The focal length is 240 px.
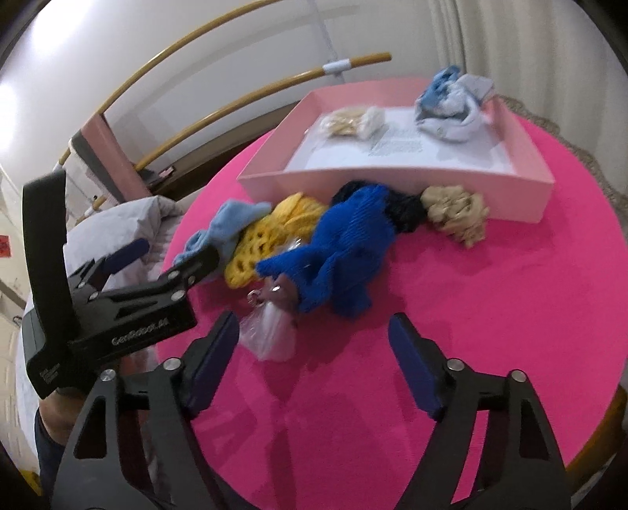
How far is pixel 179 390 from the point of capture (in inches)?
2.44

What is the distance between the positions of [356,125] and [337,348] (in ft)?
0.798

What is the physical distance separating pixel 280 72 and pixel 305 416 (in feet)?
5.093

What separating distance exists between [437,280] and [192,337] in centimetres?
20.5

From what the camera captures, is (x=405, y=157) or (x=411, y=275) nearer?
(x=411, y=275)

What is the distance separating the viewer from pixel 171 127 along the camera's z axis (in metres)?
1.247

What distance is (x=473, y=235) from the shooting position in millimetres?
146

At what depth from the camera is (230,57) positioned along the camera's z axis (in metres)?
0.997

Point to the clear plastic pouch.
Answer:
(271,334)

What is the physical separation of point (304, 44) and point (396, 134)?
1.297 m

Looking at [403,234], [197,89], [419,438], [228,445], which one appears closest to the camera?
[419,438]

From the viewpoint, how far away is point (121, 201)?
1178 millimetres

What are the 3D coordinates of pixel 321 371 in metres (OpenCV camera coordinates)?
(0.006, 0.076, 0.143)

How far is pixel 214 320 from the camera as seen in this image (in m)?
0.192

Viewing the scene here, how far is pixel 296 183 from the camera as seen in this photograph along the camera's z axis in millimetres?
208

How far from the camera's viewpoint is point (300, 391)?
0.138 m

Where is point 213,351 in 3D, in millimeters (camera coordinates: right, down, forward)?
(-37, 38, 82)

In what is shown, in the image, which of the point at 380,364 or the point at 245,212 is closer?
the point at 380,364
